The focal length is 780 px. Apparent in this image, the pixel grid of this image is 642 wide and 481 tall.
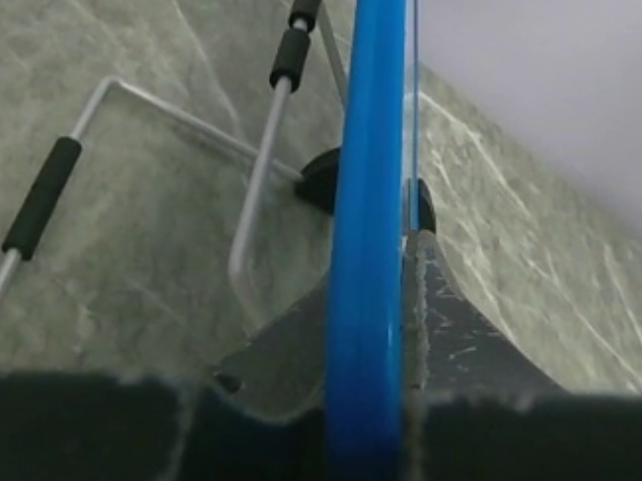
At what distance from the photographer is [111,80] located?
349mm

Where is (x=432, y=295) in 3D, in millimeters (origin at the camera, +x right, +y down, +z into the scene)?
(16, 7, 107)

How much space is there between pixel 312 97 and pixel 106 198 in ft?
0.481

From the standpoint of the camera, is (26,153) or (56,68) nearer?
(26,153)

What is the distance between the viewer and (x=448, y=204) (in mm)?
451

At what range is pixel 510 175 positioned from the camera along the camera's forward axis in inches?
20.10

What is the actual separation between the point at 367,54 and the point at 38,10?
30.6cm

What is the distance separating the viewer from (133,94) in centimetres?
35.4

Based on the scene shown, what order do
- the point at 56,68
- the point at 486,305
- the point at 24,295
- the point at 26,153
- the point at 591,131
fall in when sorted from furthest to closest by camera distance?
the point at 591,131 → the point at 486,305 → the point at 56,68 → the point at 26,153 → the point at 24,295

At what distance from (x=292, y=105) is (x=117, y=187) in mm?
120

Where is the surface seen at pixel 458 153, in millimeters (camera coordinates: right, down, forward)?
(88, -55, 485)

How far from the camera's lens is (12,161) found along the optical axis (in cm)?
30.4

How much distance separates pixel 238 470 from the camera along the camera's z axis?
0.048 m

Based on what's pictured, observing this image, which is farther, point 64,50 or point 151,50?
point 151,50

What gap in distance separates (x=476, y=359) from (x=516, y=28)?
47.6 cm

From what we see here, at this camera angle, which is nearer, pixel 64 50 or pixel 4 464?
pixel 4 464

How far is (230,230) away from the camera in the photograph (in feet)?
1.137

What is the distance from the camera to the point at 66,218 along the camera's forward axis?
30.4cm

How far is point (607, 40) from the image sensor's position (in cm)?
50.6

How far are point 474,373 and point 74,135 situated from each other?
0.274 m

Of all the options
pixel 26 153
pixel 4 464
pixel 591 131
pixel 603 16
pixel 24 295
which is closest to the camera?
pixel 4 464

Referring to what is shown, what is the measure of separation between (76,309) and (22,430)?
26.3cm

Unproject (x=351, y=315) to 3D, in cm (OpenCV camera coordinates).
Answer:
(0.3, 0.6, 6.6)
